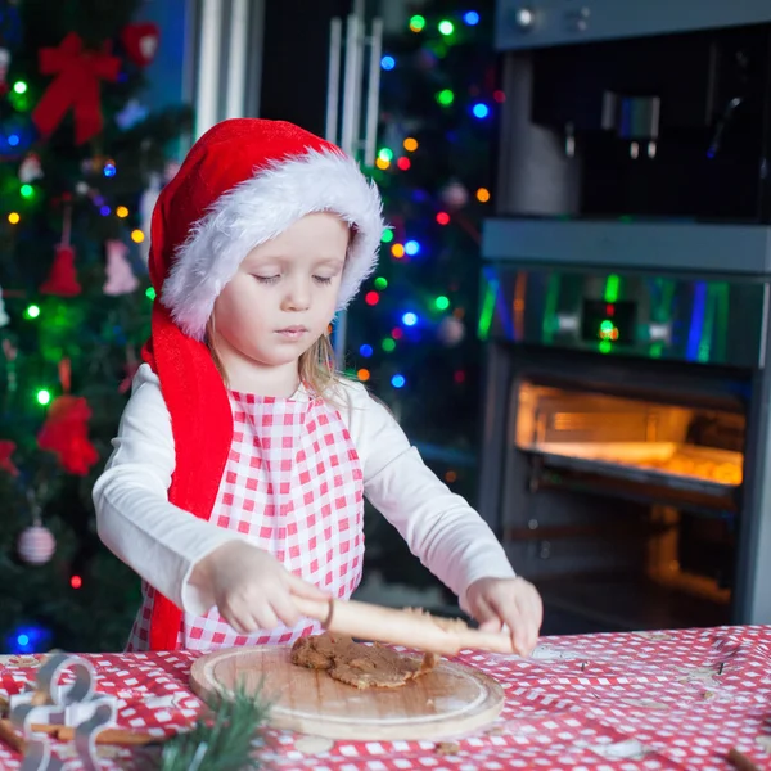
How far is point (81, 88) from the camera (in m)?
3.654
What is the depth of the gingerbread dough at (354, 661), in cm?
181.2
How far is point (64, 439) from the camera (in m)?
3.639
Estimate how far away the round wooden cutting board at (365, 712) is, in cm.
168.5
